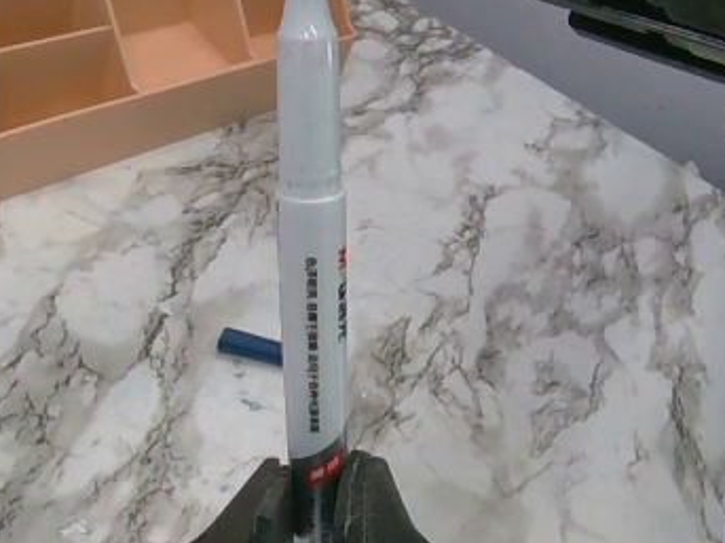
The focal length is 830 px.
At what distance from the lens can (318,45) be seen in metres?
0.11

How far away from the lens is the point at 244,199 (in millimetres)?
469

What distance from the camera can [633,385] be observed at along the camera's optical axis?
477 mm

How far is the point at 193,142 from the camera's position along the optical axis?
48.5 cm

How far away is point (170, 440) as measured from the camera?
357mm

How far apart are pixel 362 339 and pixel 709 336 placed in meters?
0.24

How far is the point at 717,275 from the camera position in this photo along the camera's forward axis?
1.889 feet

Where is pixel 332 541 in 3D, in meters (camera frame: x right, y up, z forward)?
(-0.005, -0.042, 0.125)

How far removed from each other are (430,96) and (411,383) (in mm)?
249

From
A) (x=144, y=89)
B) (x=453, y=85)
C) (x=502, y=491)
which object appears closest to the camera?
(x=502, y=491)

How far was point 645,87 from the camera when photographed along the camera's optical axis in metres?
0.67

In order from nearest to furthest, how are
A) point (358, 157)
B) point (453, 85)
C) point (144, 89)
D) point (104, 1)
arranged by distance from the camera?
1. point (104, 1)
2. point (144, 89)
3. point (358, 157)
4. point (453, 85)

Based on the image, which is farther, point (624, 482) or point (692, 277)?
point (692, 277)

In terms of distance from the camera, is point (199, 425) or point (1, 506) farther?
point (199, 425)

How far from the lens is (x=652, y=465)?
440mm

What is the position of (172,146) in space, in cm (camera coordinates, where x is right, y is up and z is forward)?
(-10.7, 6.9, 47.8)

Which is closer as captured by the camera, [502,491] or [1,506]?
[1,506]

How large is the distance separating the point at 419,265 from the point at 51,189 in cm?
20.2

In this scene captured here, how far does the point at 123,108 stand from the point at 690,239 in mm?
392

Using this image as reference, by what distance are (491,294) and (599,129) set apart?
0.739 ft

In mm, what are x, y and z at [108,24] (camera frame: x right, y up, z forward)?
(-126, 122, 427)

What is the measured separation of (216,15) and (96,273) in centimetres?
17.8

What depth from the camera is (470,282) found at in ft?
1.60
